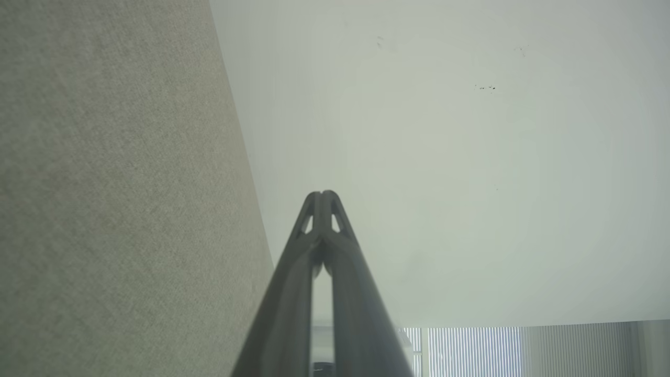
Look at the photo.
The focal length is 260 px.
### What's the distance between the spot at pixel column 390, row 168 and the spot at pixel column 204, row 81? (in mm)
497 mm.

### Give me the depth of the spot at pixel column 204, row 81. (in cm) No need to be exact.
25 cm.

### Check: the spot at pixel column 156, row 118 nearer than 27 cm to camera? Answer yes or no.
Yes.

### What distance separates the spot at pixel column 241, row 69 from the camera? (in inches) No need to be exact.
22 in.

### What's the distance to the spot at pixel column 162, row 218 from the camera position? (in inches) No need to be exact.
8 in.

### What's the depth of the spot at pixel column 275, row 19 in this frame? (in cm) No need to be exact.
50 cm.

